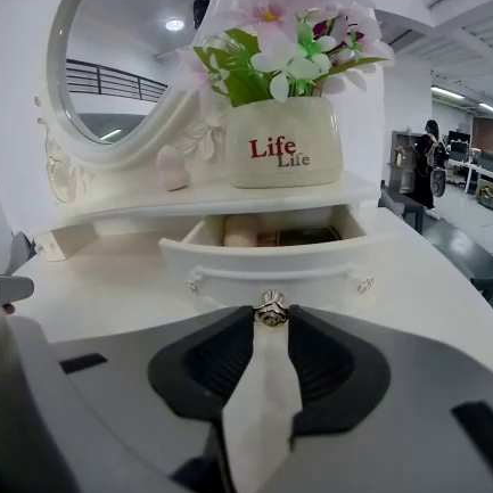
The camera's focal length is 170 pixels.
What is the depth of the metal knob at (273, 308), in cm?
9.7
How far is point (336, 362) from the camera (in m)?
0.05
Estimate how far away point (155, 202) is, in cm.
17.2
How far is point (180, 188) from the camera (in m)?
0.21
